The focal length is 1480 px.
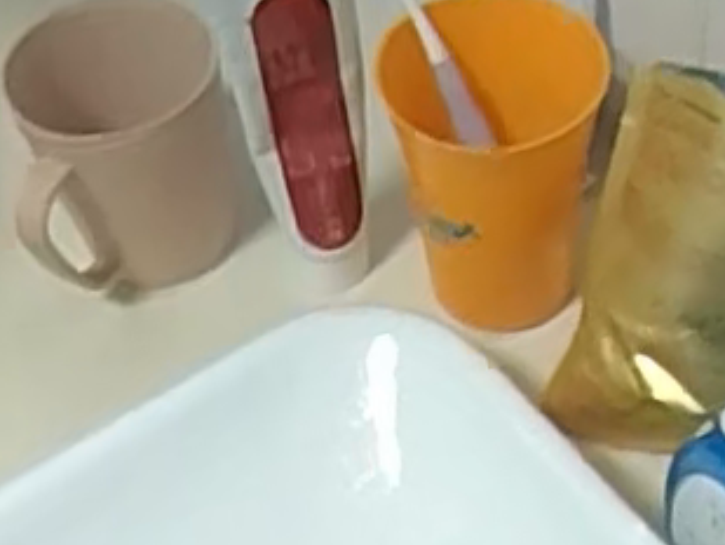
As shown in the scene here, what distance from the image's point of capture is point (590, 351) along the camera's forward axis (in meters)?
0.547

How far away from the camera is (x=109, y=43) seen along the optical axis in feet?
1.966

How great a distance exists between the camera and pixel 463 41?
57.4 centimetres

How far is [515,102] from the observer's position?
582mm

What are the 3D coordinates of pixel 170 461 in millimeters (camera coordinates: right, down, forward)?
(-68, 67, 537)

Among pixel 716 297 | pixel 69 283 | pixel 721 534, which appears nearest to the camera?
pixel 721 534

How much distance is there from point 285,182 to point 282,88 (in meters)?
0.051

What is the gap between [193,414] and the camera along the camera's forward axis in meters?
0.540

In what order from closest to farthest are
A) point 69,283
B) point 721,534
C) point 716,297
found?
point 721,534 < point 716,297 < point 69,283

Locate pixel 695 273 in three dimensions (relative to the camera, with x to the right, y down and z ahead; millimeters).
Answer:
(116, 0, 511)

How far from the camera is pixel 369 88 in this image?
57.3cm

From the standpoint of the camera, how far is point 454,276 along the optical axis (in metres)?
0.598

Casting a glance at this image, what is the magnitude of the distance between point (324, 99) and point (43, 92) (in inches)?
4.48

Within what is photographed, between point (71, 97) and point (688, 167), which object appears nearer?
point (688, 167)

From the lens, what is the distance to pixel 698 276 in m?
0.511

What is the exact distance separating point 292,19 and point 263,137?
5.8 centimetres

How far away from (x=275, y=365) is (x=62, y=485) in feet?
0.279

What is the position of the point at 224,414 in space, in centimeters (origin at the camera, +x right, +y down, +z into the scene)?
(-4.9, 5.1, 53.8)

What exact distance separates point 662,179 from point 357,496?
157 millimetres

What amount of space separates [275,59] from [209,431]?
13.6 centimetres

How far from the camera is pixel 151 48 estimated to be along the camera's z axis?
600mm

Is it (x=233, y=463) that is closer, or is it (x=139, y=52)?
(x=233, y=463)

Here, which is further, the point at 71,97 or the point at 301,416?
the point at 71,97
